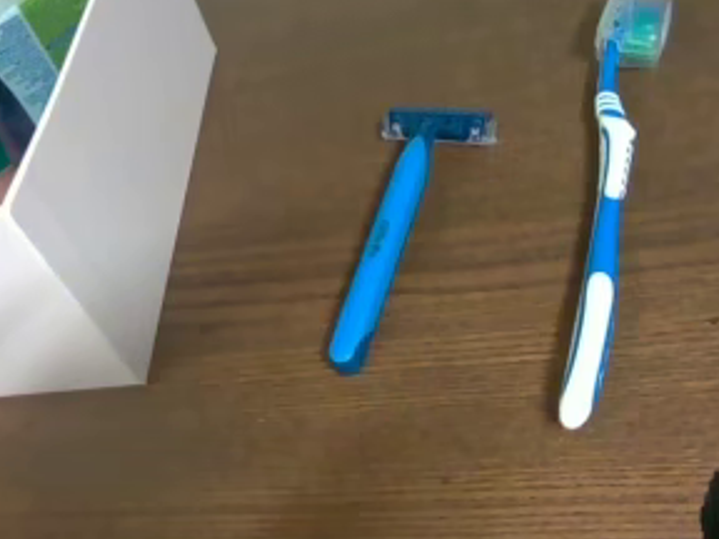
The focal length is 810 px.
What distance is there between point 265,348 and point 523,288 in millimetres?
87

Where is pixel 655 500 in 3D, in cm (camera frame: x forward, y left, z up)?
(22.0, -7.5, -5.9)

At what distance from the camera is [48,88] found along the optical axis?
0.290 meters

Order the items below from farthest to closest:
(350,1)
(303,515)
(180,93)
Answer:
(350,1) → (180,93) → (303,515)

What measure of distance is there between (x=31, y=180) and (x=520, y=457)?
0.156m

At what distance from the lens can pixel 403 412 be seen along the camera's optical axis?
25.0 cm

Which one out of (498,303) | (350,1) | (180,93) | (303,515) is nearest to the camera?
(303,515)

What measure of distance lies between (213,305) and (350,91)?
0.118 metres

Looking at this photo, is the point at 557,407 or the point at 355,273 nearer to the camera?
the point at 557,407

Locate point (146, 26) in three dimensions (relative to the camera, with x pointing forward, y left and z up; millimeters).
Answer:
(306, 84, 95)

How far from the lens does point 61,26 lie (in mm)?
281

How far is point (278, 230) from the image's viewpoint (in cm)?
30.8

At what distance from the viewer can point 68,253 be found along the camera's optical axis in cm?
23.3

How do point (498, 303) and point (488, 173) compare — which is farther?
point (488, 173)

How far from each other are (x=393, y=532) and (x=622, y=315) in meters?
0.095

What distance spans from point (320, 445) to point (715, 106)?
0.183m

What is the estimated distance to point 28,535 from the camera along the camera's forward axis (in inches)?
9.86

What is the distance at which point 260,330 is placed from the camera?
0.280 meters

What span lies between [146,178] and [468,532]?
0.164 m

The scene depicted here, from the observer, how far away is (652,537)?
0.703ft

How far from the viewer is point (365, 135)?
0.330 m

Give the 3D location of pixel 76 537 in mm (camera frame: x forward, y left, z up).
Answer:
(247, 88, -83)
